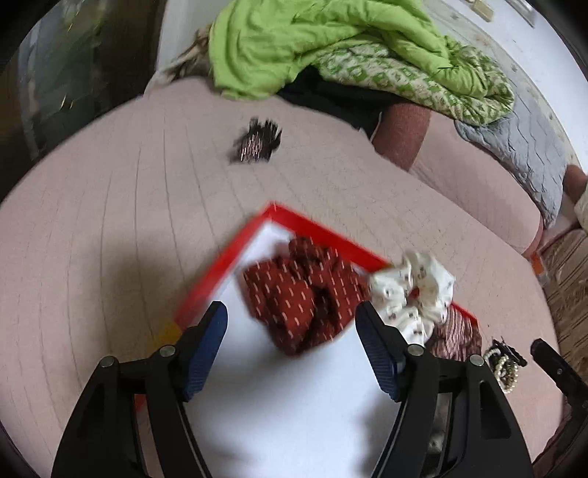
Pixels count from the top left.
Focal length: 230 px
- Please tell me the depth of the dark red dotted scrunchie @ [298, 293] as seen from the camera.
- approximately 14.1 cm
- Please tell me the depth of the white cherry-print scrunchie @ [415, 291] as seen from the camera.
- approximately 16.0 cm
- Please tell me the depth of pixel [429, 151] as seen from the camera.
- approximately 43.9 cm
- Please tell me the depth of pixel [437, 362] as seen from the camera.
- approximately 6.2 cm
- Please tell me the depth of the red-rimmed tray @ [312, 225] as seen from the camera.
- approximately 19.5 cm
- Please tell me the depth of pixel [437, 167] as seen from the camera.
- approximately 45.5 cm
